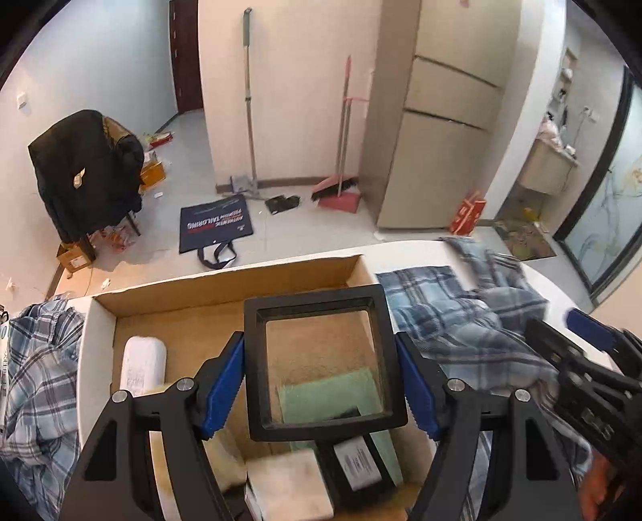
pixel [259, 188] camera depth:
1.53m
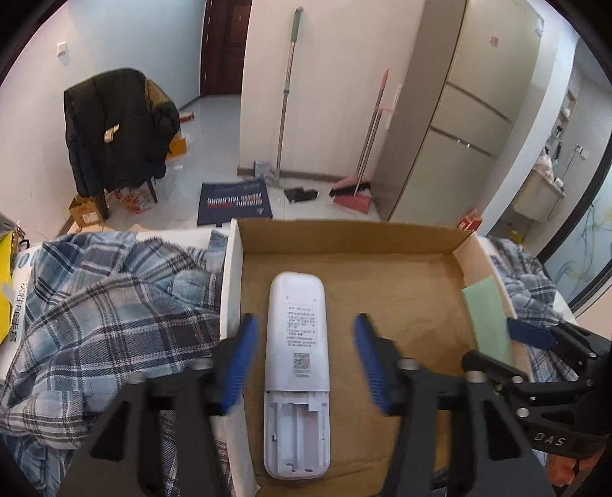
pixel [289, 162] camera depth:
1.49m
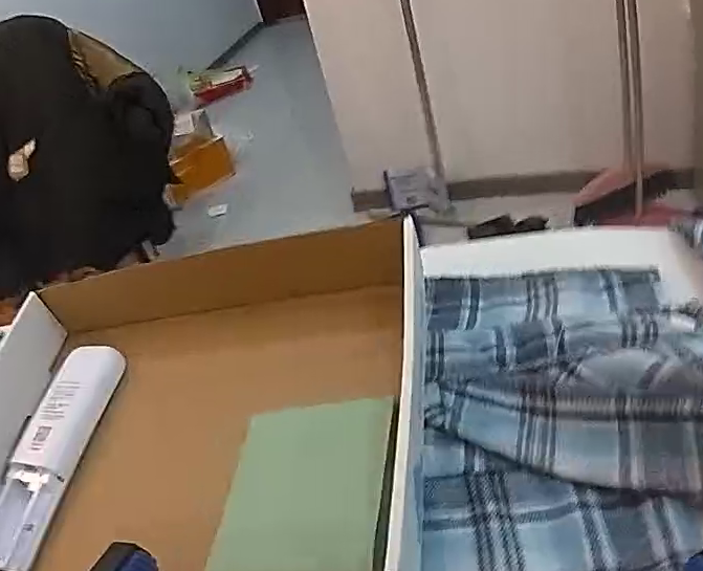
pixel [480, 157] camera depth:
1.68m
